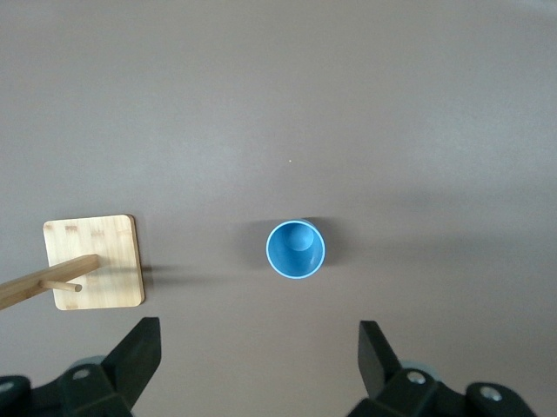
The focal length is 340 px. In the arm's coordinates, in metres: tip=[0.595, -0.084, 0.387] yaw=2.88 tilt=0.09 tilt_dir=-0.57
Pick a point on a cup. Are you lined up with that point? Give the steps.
Cup: at (294, 242)
Spot straight below the gripper: (295, 235)
Offset right in the image ≈ -0.002 m
Offset up in the image ≈ -0.013 m
Image right, in the arm's axes = (cos(yaw), sin(yaw)) = (cos(2.88), sin(2.88)) = (-0.966, 0.259)
Image up, in the arm's axes = (-sin(yaw), cos(yaw)) = (-0.259, -0.966)
Move = offset right * image right + offset up * image up = -0.002 * (-0.966, 0.259) + (-0.013) * (-0.259, -0.966) = (0.005, 0.012) m
Target = tip + move = (0.595, -0.084) + (0.005, 0.012) = (0.600, -0.072) m
Distance to move = sqrt(0.005^2 + 0.012^2) = 0.013 m
Lined up (within 0.02 m)? 0.013 < 0.02, so yes
